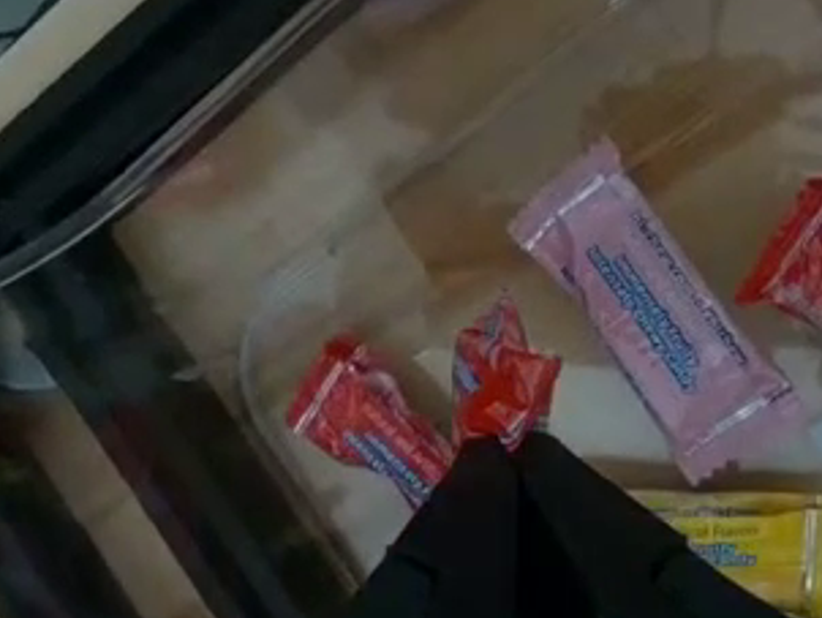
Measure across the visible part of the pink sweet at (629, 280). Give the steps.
Physical size ≈ 6.6 cm
Endpoints: (555, 177), (752, 451)
Size in the image = √((752 − 555)² + (451 − 177)²) = 337 px
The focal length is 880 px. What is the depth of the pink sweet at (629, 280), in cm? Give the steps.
Depth = focal length × physical size / size in the image = 880 × 6.6 / 337 = 17.2 cm
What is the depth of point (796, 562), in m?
0.166
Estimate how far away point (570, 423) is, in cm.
18.5
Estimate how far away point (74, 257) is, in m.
0.191
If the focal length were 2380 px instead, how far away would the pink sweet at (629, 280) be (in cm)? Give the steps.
Depth = focal length × physical size / size in the image = 2380 × 6.6 / 337 = 46.6 cm
